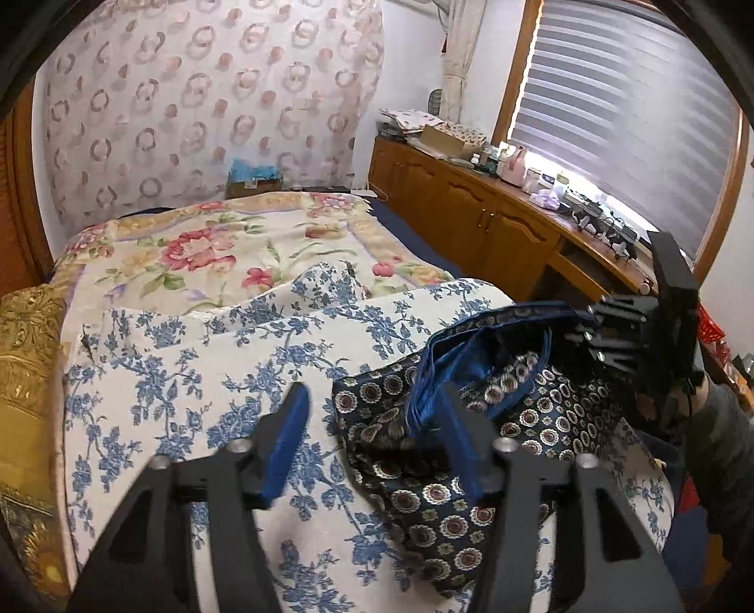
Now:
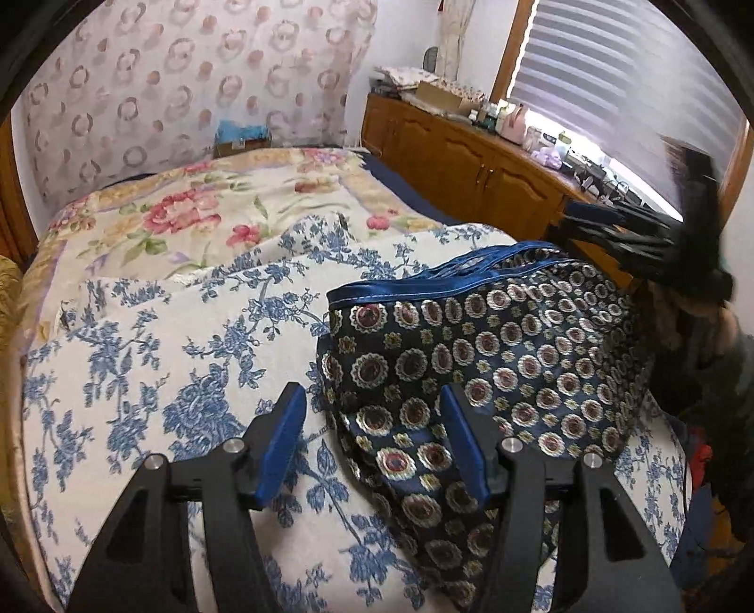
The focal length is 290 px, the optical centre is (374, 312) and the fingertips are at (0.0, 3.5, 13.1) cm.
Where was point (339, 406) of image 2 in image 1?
[347, 429]
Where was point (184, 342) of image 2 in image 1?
[223, 378]
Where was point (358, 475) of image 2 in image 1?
[360, 481]
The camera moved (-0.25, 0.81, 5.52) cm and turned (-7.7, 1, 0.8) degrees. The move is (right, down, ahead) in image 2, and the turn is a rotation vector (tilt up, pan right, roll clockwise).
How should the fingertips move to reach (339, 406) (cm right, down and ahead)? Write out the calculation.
In image 1: (347, 429)
Lens distortion: too large to triangulate
Estimated depth ≈ 13.6 cm
Right of the camera ≈ -1.7 cm
Down from the camera ≈ 4.6 cm
From the fingertips = (right, down, depth) - fingertips = (-1.7, 4.6, 13.6) - (0.0, 3.5, 13.1) = (-1.7, 1.1, 0.5) cm
If I closed now, would that point be between the fingertips? maybe
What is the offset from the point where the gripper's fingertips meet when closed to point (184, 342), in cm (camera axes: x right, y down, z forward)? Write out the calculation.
In image 1: (223, 378)
Lens distortion: too large to triangulate
Estimated depth ≈ 16.3 cm
Right of the camera ≈ -12.7 cm
Down from the camera ≈ 2.0 cm
From the fingertips = (right, down, depth) - fingertips = (-12.7, 2.0, 16.3) - (0.0, 3.5, 13.1) = (-12.7, -1.5, 3.2) cm
If I closed now, would that point be between the fingertips? no
